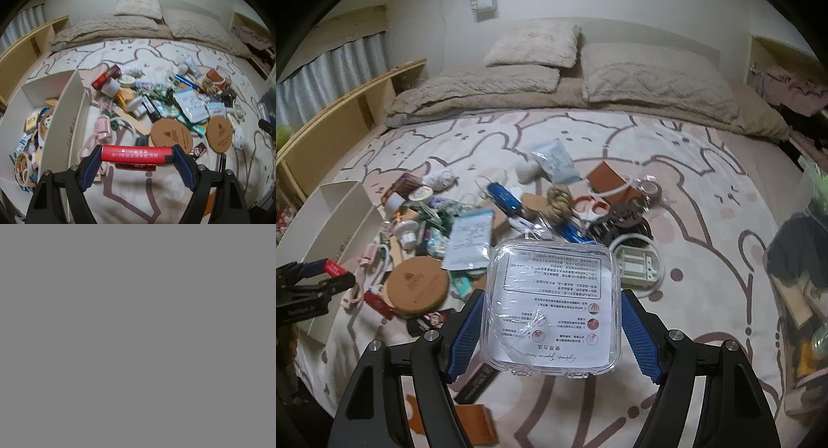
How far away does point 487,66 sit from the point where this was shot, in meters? 0.676
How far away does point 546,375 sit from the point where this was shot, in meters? 0.191
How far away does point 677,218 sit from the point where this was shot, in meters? 0.317
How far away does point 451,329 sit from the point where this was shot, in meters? 0.074
